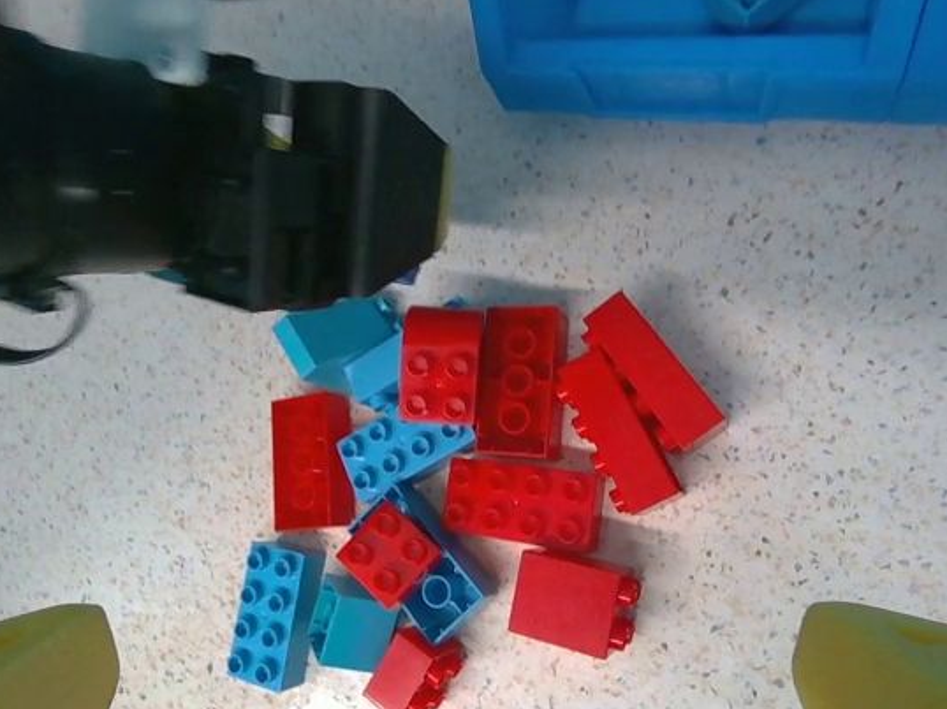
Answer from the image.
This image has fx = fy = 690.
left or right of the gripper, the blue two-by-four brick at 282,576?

Left.

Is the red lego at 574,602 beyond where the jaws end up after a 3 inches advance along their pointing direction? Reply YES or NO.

YES.

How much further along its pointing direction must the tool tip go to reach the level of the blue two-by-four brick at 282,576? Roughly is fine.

0.18 meters.

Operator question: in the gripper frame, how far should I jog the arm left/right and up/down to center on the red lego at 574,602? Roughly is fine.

0.05 meters right, 0.11 meters down.

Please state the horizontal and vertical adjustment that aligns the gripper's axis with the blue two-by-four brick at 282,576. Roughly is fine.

0.08 meters left, 0.15 meters down.

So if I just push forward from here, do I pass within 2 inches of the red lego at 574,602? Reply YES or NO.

NO.

